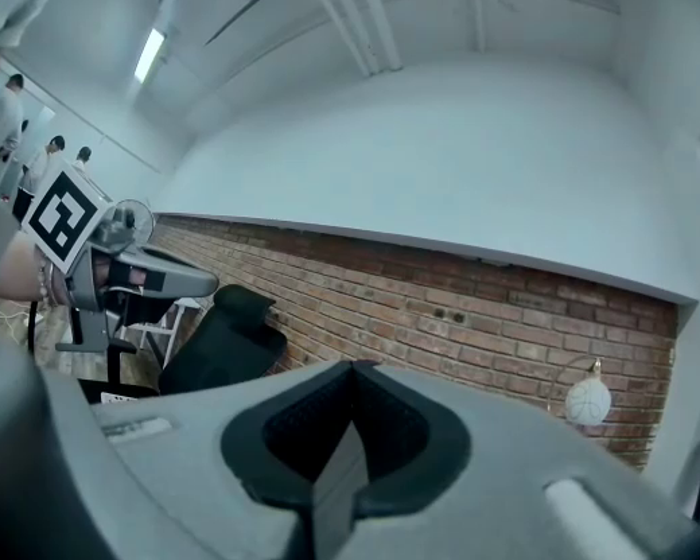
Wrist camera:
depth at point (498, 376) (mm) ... 587
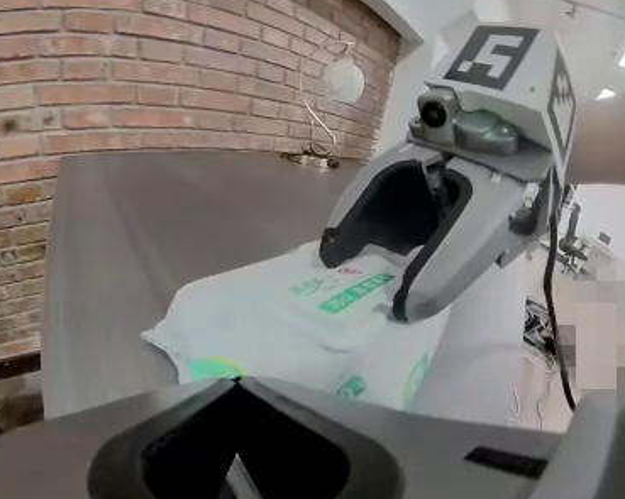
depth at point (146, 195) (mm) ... 308
